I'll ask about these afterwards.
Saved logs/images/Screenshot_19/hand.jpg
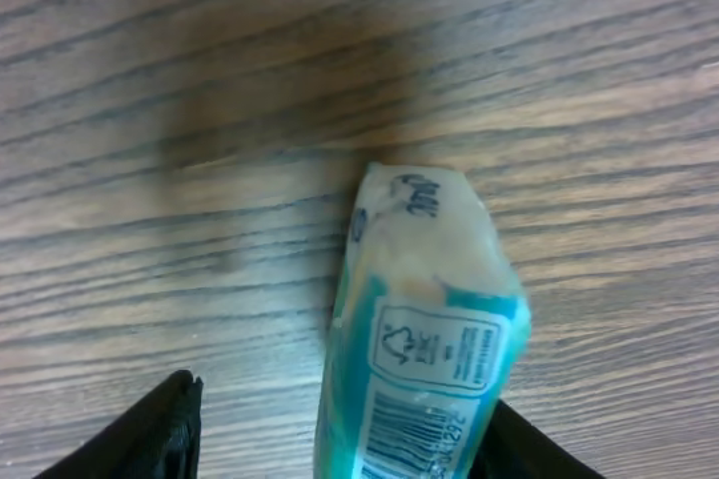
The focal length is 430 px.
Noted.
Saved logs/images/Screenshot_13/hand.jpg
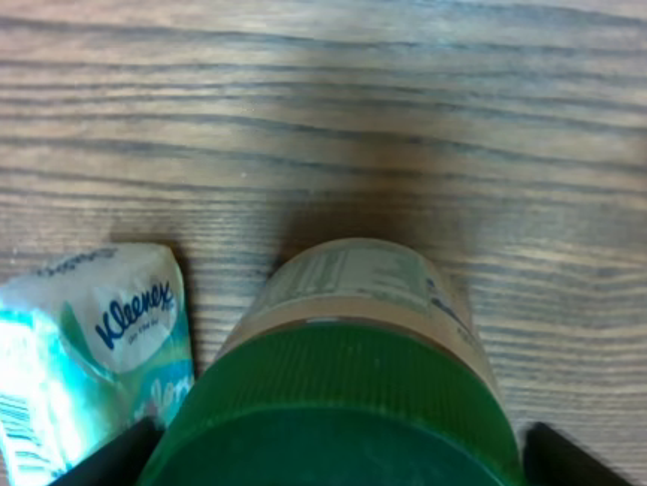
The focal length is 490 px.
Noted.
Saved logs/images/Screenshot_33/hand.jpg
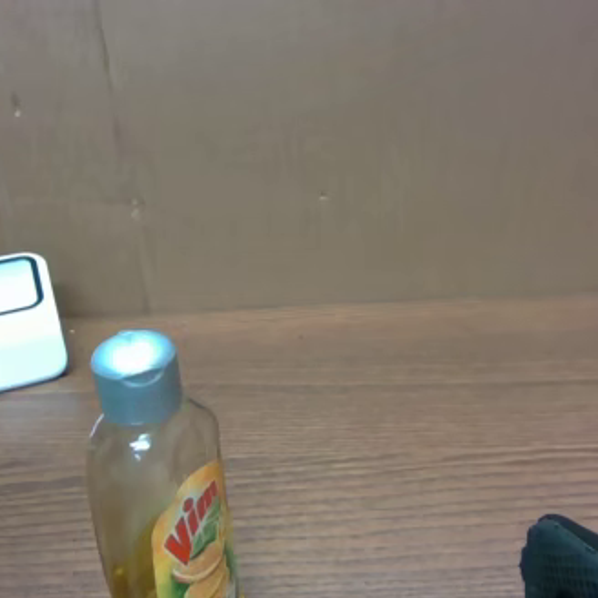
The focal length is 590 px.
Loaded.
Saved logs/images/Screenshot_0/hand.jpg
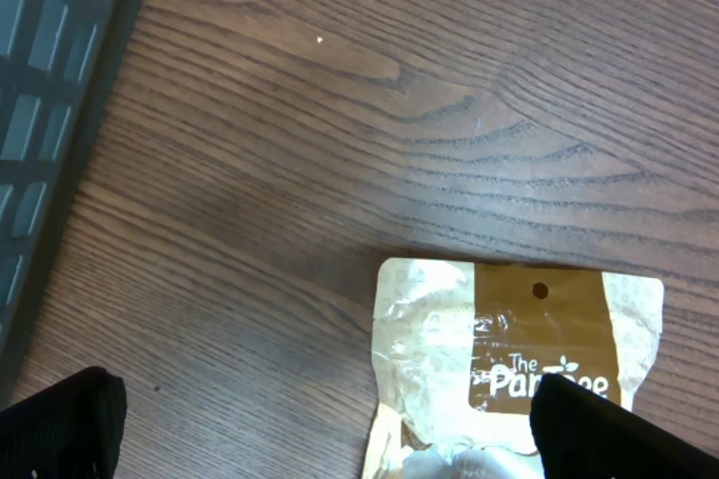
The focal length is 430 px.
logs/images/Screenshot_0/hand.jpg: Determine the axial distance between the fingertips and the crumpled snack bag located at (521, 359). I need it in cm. The crumpled snack bag located at (521, 359): 7.7 cm.
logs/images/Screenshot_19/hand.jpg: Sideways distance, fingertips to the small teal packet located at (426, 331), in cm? 1.3 cm to the right, roughly.
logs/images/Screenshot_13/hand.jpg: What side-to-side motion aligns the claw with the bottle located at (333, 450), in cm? Around 0.3 cm to the left.
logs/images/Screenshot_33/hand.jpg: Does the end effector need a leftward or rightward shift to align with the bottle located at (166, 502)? Confirmed: left.
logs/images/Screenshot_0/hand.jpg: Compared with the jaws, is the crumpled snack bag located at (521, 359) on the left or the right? Right, as far as I can tell.
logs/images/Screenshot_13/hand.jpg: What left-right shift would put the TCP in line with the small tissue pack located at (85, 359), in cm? Something like 6.0 cm to the left.
